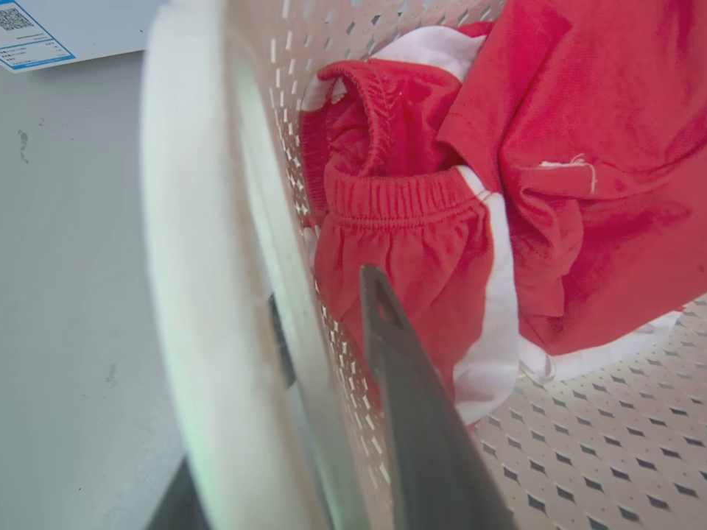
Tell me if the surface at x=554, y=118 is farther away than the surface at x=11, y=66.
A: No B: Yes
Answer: A
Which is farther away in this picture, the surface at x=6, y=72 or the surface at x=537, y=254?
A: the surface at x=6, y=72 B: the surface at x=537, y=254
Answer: A
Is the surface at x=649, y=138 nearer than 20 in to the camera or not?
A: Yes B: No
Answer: A
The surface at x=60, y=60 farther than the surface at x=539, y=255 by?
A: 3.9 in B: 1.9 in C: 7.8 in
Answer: C
